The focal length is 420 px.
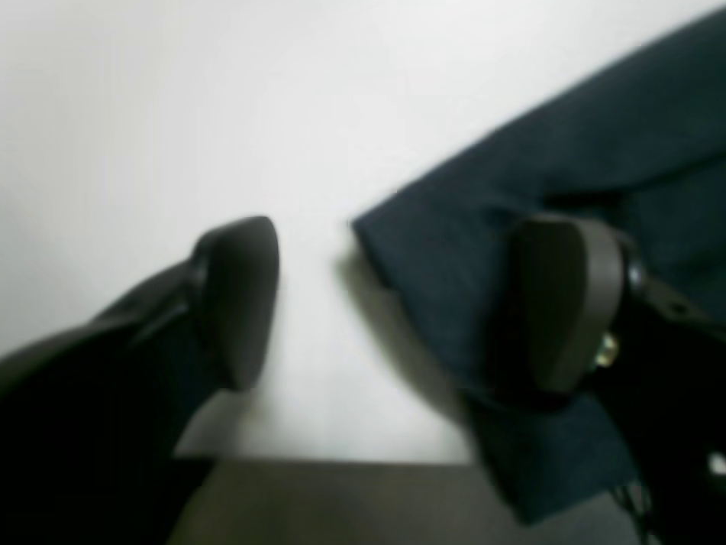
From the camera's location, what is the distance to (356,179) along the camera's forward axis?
6.19 inches

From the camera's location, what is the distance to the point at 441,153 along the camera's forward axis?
151mm

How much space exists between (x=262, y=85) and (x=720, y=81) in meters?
0.158

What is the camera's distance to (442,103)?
0.148 m

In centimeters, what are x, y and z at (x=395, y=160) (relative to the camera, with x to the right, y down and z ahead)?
(1.2, -4.1, 15.4)

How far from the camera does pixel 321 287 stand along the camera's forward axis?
16.9cm

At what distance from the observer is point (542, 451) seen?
0.162 metres

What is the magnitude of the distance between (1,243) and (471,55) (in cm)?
19.2

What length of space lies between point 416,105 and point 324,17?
0.042 meters

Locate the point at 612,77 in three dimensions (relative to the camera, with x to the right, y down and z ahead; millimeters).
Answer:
(86, -67, 135)

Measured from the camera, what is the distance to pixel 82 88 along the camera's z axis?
0.514 ft

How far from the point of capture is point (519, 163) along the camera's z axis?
0.444 feet

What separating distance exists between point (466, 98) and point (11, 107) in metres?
0.163

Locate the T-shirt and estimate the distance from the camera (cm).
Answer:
(443, 265), 14.5 cm

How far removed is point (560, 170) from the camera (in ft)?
0.436
